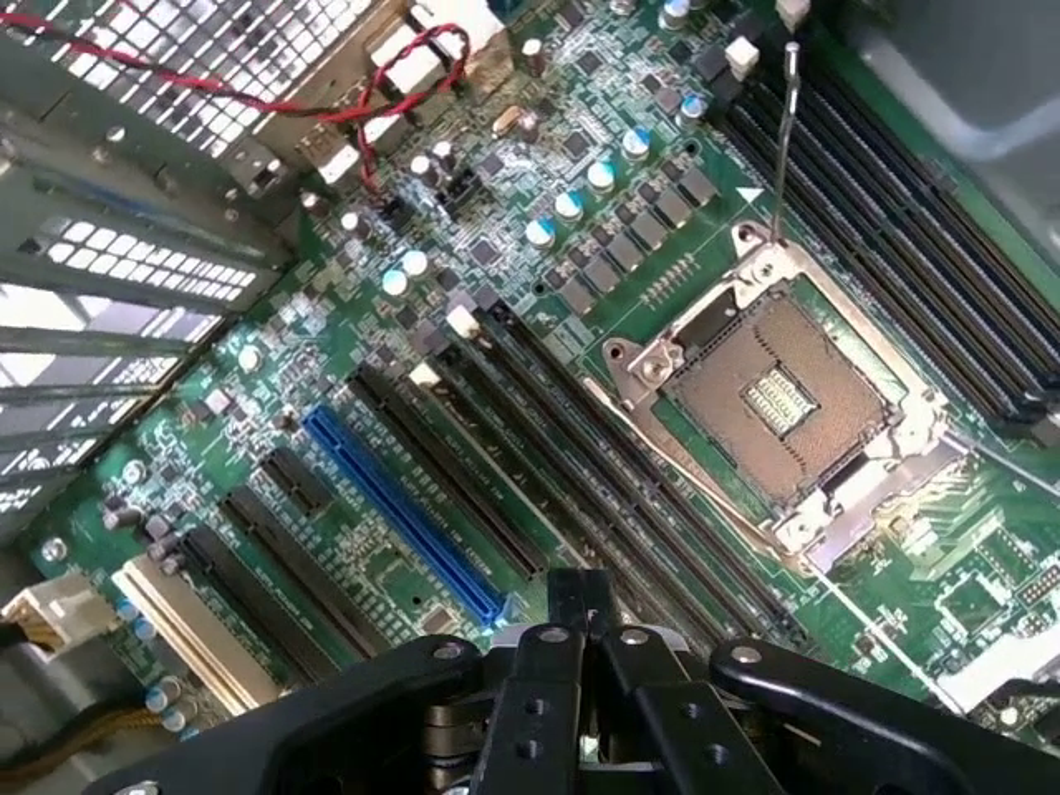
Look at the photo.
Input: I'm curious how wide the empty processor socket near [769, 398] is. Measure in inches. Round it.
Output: about 2in
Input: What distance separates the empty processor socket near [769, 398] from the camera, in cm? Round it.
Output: about 21cm
